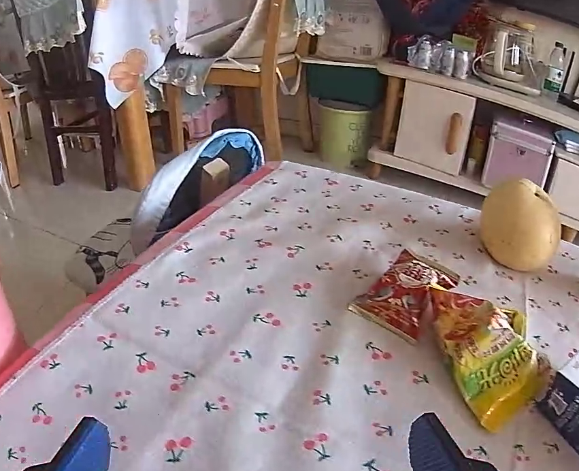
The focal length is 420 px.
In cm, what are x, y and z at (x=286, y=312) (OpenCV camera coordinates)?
(-0.2, 5.3, 29.0)

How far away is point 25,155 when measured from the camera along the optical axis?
1.91 meters

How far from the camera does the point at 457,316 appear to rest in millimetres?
256

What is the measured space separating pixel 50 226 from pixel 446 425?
1.43 m

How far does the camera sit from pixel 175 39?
3.964 ft

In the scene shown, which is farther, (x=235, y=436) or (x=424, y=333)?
(x=424, y=333)

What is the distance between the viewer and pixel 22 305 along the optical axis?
96.1cm

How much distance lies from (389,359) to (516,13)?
154.3cm

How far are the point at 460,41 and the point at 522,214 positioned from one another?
1.24 m

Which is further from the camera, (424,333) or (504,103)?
(504,103)

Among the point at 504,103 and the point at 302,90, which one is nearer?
the point at 504,103

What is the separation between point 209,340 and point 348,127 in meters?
1.39

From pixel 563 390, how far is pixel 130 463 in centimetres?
25.2

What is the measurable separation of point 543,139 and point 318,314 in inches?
48.31

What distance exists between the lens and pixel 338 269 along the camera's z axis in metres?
0.34

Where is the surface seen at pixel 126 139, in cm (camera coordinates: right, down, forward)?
(-55.4, -35.0, 135.6)

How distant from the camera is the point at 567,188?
1164 mm

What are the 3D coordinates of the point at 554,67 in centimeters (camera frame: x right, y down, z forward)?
(95.0, -64.9, 120.9)

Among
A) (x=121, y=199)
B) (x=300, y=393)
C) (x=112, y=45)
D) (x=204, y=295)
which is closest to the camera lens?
(x=300, y=393)

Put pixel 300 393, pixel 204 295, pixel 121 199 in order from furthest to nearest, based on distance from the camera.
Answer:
pixel 121 199
pixel 204 295
pixel 300 393

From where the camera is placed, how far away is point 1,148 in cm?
159.1

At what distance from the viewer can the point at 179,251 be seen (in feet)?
1.14

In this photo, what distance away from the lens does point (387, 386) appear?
0.777 ft
